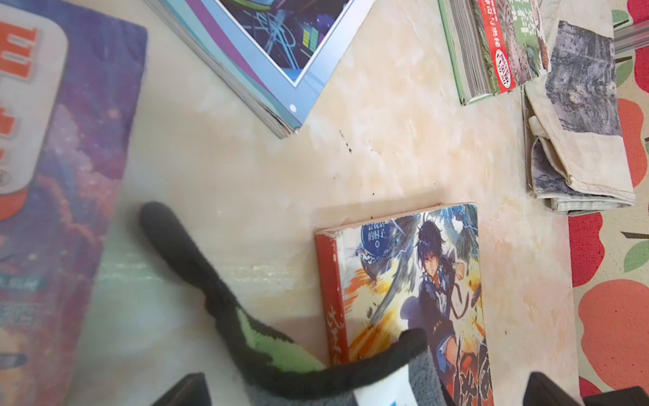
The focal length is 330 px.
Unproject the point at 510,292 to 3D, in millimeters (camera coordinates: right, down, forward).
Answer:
(211, 95, 346)

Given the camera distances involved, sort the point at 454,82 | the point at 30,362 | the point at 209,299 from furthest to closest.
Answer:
the point at 454,82 → the point at 209,299 → the point at 30,362

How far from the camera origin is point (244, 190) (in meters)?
0.15

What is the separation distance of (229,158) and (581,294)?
730 millimetres

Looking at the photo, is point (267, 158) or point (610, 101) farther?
point (610, 101)

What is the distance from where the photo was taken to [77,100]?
0.10 metres

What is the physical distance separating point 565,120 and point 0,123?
56.4 cm

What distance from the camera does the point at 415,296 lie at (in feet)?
0.66

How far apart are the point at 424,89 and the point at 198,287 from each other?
0.714 ft

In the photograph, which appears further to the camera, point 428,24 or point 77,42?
point 428,24

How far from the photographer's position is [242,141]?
15.2 centimetres

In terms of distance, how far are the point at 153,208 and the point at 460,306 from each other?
0.673 feet

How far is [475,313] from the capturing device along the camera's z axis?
245 mm

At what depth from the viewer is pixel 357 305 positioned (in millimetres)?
168

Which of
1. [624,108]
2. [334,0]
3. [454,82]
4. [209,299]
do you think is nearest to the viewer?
[209,299]

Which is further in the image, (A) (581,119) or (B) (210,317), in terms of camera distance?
(A) (581,119)

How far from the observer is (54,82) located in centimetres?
9.9

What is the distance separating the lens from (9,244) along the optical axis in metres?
0.09

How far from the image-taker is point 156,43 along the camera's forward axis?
13.4 cm

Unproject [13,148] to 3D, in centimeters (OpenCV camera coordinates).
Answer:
(-7.9, -1.3, 9.5)

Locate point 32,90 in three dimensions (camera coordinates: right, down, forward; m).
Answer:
(-0.076, -0.028, 0.097)

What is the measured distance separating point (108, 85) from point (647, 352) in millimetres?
789

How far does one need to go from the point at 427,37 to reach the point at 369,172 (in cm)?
14.5
